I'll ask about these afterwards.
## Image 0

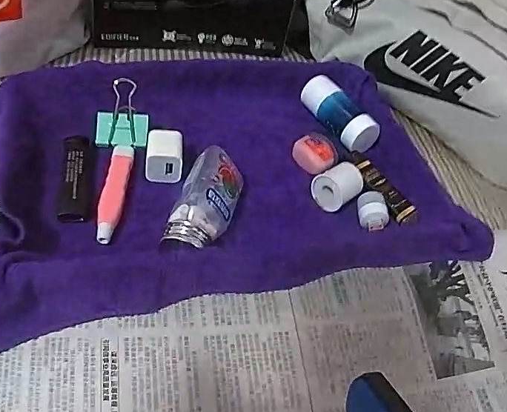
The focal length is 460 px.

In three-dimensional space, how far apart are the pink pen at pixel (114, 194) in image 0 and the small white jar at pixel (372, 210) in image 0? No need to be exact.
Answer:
0.19 metres
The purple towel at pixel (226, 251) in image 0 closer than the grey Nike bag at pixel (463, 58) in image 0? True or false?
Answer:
true
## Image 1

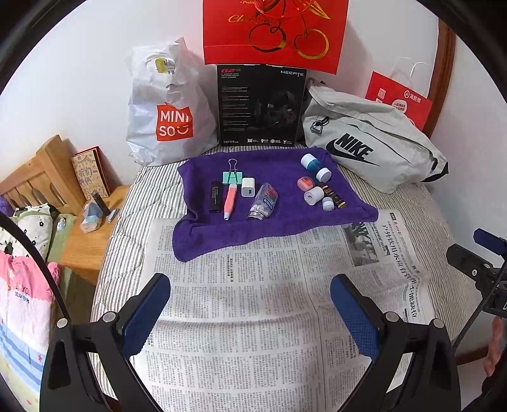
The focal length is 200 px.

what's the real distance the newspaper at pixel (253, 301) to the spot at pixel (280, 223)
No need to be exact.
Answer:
0.13 metres
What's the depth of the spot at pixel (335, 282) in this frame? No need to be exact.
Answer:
0.10 metres
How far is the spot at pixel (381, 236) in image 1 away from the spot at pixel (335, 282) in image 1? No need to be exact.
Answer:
0.33 metres
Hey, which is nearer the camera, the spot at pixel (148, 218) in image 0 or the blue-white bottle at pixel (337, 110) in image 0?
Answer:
the spot at pixel (148, 218) in image 0
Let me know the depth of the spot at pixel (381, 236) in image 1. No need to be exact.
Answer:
0.34 metres
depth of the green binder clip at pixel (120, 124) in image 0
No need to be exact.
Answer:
0.35 metres
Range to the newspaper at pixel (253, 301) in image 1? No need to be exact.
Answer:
0.27 metres
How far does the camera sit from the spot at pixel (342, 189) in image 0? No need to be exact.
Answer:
0.34 metres
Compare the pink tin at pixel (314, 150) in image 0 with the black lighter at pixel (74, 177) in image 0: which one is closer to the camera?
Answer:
the black lighter
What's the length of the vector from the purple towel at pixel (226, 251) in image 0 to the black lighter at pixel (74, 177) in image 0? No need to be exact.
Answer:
0.13 metres
